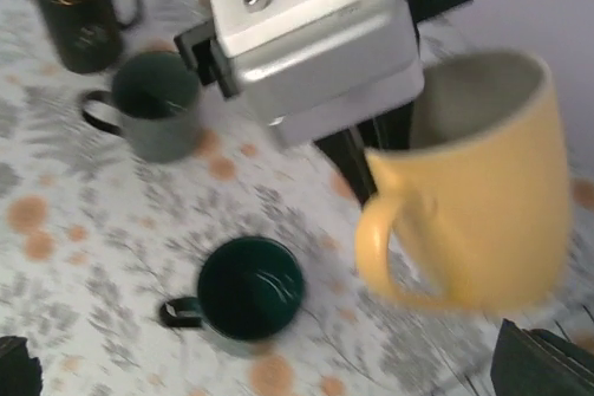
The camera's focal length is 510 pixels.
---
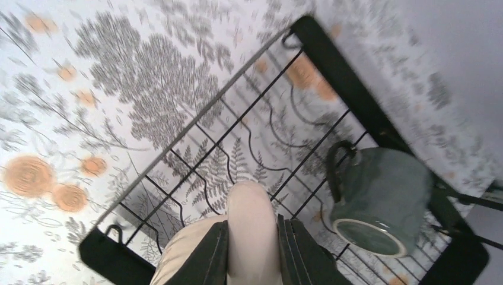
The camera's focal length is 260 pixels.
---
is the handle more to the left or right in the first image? left
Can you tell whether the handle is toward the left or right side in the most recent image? right
